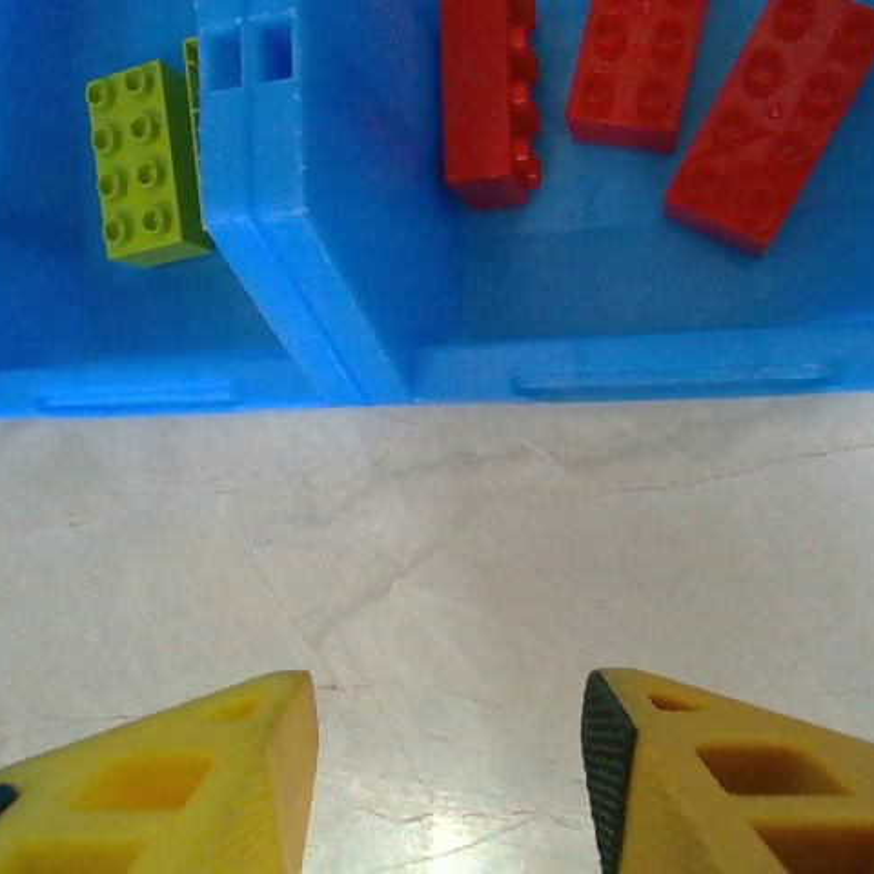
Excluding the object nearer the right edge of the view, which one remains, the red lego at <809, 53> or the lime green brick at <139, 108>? The lime green brick.
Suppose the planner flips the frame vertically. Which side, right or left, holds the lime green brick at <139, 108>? Left.
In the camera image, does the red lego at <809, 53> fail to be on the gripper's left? Yes.
